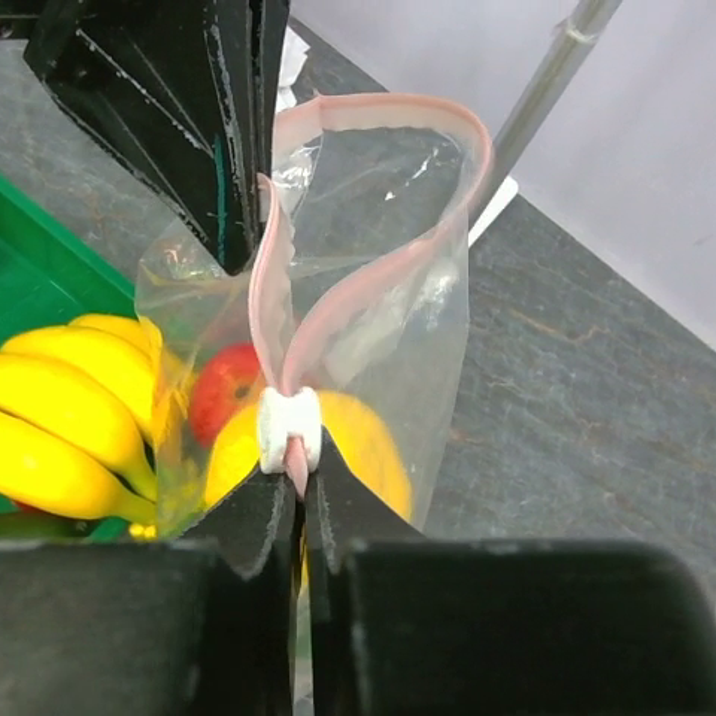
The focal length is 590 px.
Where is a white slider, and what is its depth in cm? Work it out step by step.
Position in the image: (285, 418)
Edge pixels: (257, 430), (321, 430)
Apparent size = 321 - 257 = 64 px
Actual size ≈ 1.2 cm
Distance from the camera = focal length · actual size / apparent size = 590 · 1.2 / 64 = 11.1 cm
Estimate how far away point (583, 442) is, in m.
0.542
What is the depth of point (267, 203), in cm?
17.7
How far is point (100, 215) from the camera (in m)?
0.502
